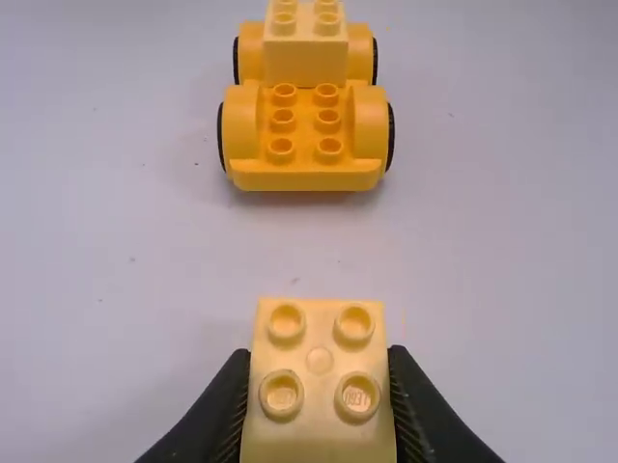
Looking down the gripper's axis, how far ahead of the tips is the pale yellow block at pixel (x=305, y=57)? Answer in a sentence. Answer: Moving straight along its axis, the tool tip reaches the level of the pale yellow block at pixel (x=305, y=57) after 0.087 m.
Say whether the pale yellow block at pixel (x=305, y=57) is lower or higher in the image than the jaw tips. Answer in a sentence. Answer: In the image, the pale yellow block at pixel (x=305, y=57) appears higher than the jaw tips.
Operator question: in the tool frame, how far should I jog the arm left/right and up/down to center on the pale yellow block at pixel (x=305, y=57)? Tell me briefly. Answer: You'd move 0.005 m to the left and 0.071 m up.
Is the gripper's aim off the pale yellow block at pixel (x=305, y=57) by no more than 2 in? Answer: No.
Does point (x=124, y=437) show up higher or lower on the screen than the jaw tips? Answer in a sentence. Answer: Point (x=124, y=437) is lower in the frame.
